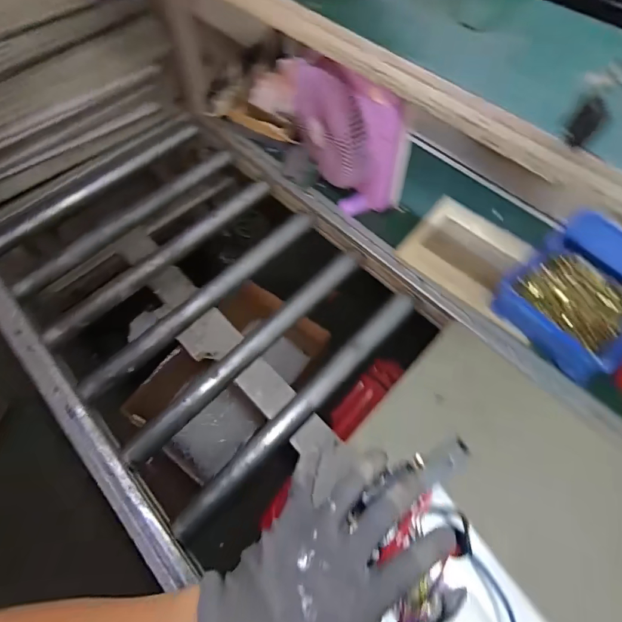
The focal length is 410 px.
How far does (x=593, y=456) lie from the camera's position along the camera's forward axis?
756 mm

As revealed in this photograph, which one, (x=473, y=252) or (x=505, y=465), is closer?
(x=505, y=465)

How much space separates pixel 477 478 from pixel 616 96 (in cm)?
61.6

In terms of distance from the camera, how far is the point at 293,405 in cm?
78.1

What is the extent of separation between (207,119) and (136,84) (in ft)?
0.629

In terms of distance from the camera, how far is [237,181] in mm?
1348

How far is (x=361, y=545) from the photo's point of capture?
0.289 m

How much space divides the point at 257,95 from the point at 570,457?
1072 mm

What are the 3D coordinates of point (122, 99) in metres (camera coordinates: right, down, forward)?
(-0.485, -0.545, 0.976)

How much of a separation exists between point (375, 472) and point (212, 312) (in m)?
0.806

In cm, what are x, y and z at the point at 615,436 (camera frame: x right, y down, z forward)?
(52.3, 20.8, 75.7)

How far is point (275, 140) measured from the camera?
0.962 metres

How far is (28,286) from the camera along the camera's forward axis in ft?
2.903

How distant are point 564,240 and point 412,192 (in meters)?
0.348

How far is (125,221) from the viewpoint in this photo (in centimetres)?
96.8

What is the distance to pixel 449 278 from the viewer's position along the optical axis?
2.791ft

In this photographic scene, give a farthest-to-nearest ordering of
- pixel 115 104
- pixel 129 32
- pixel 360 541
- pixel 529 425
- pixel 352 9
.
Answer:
pixel 115 104 > pixel 129 32 > pixel 529 425 > pixel 352 9 > pixel 360 541

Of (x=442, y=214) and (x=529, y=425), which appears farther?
(x=442, y=214)

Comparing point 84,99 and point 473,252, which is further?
point 84,99

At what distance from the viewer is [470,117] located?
52.9 cm

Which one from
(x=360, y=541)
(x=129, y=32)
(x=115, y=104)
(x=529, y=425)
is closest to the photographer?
(x=360, y=541)

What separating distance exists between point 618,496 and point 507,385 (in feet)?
0.745

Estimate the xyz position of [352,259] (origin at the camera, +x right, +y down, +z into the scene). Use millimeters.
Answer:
(90, -118, 888)
